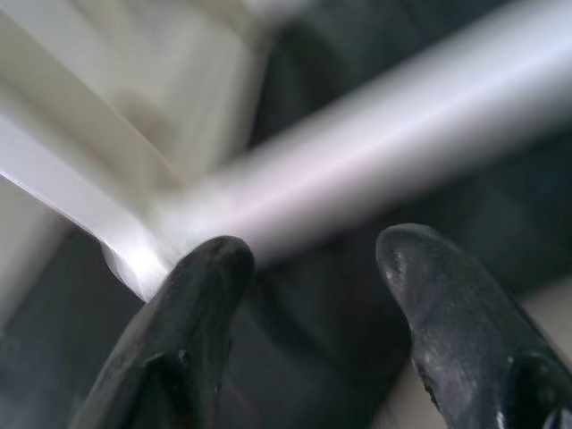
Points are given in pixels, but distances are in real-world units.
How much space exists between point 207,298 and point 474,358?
0.05 m

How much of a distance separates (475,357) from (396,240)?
0.120 feet

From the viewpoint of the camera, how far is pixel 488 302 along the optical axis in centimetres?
6.3

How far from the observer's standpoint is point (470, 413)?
0.204ft

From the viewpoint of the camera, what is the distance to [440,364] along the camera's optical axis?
6.9 centimetres

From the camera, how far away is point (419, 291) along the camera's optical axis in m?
0.08

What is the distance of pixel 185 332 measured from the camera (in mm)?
62

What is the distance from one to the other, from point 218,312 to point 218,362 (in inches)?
0.40

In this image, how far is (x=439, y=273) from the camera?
0.07m

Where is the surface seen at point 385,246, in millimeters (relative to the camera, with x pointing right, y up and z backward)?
(26, -10, -97)

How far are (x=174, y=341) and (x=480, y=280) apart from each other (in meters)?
0.06

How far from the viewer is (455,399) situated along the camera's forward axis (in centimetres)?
6.5

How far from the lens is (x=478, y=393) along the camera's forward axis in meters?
0.06

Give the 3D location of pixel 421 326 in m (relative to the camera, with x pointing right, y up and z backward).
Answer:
(0.029, -0.025, -0.077)

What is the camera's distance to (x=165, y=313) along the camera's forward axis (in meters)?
0.07

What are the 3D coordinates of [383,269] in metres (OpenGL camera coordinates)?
(0.026, -0.016, -0.098)

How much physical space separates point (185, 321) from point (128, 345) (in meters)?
0.01
